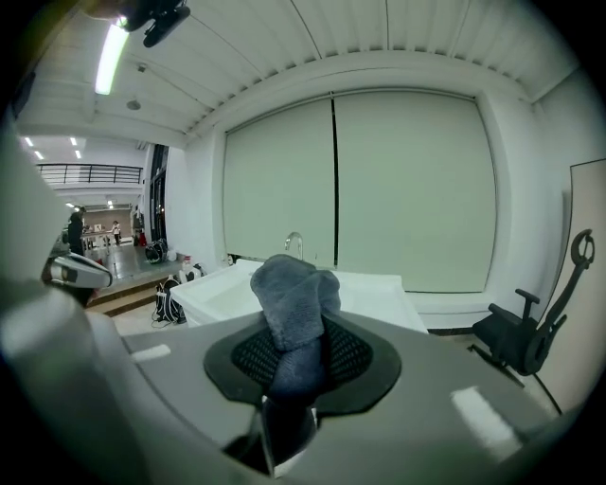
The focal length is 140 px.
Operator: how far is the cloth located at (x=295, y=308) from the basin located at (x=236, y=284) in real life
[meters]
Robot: about 0.73m
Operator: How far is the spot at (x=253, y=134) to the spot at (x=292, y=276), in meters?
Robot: about 2.18m
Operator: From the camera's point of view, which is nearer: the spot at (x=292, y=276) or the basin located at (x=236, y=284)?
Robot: the spot at (x=292, y=276)
